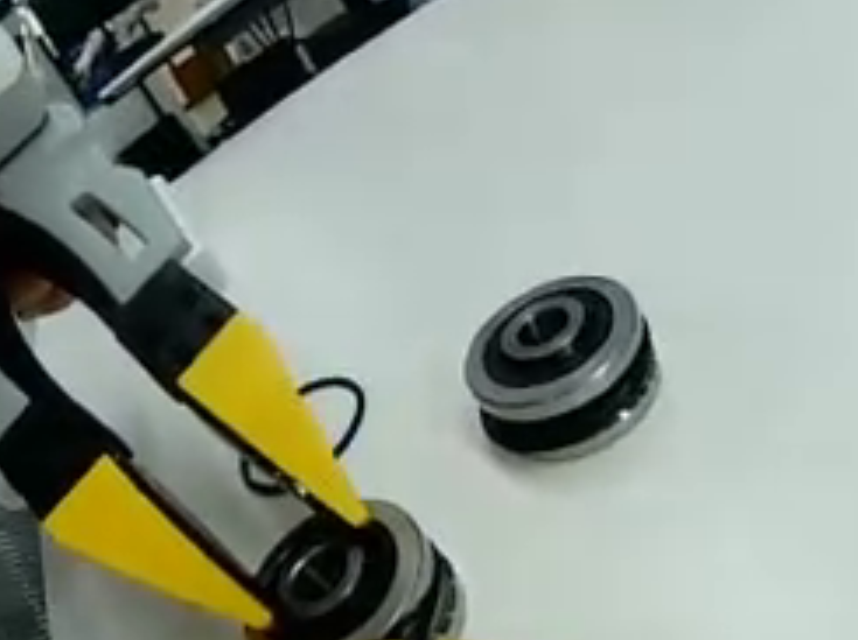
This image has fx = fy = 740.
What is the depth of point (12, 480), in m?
0.136
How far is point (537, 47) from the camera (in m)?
0.412
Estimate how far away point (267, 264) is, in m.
0.347
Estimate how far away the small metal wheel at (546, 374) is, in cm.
15.9
